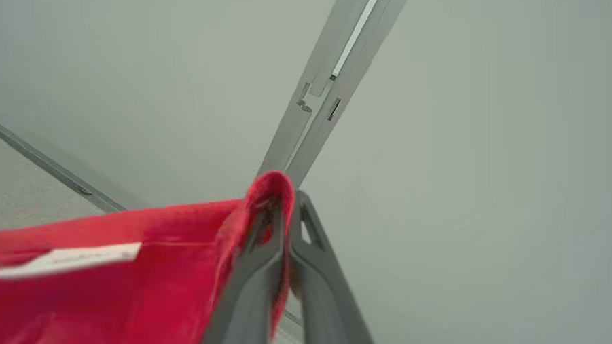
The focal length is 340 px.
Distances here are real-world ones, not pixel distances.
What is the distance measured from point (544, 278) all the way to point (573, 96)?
255 millimetres

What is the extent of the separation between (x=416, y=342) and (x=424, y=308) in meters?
0.08

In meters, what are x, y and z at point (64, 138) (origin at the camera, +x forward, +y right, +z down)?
(0.635, -0.490, -0.068)

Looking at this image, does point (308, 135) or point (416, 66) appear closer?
point (416, 66)

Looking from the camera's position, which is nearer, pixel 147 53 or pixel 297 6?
pixel 297 6

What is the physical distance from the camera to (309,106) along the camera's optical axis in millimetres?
492

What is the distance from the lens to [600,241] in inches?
18.14

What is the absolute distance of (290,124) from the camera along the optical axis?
1.668ft

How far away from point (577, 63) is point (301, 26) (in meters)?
0.33

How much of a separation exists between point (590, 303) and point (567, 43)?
1.184 ft

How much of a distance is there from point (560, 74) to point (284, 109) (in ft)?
1.11

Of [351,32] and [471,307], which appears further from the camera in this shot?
[471,307]

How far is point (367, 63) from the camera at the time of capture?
455 mm

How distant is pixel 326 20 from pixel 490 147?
0.880 ft

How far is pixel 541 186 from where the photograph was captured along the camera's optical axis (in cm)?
45.4

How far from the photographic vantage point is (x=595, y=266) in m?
0.47

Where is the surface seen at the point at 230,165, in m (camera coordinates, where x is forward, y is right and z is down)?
(0.558, -0.128, -0.010)

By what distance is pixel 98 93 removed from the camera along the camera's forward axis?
573mm

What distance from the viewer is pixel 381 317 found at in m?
0.60

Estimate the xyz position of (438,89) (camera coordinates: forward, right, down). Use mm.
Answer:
(444, 168, -106)

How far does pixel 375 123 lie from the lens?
0.48 meters
